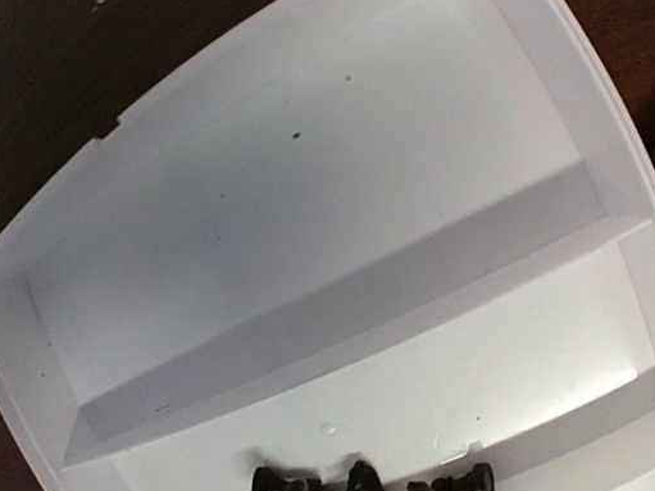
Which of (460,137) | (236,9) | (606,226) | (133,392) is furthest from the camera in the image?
(133,392)

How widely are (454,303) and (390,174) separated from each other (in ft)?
0.159

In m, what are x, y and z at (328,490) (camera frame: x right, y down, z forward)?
(-0.001, 0.103, 0.162)

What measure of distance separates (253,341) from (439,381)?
0.072 m

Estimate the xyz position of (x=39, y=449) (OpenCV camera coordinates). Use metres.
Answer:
(-0.141, 0.094, 0.160)

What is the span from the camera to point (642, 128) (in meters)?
0.124

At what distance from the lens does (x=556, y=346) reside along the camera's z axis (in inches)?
5.32

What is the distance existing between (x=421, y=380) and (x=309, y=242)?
0.064 metres

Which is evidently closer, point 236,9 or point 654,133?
point 654,133

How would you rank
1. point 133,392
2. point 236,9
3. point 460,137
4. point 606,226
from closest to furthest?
point 606,226 → point 460,137 → point 236,9 → point 133,392

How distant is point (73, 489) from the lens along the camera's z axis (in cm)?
16.4

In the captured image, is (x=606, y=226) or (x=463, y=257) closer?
(x=606, y=226)

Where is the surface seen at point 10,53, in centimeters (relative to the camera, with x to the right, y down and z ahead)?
(-19.2, -11.9, 19.8)

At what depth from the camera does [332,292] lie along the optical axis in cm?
15.4

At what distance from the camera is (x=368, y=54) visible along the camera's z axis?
0.144 m

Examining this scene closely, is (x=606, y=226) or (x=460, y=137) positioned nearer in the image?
(x=606, y=226)

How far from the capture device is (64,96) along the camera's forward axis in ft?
0.611

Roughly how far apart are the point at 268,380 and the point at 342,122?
0.326 feet

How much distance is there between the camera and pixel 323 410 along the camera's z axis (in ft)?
0.522

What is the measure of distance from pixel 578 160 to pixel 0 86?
30.2 cm

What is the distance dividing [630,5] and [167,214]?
0.665 feet

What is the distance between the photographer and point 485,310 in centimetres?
14.1

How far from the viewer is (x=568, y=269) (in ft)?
0.435
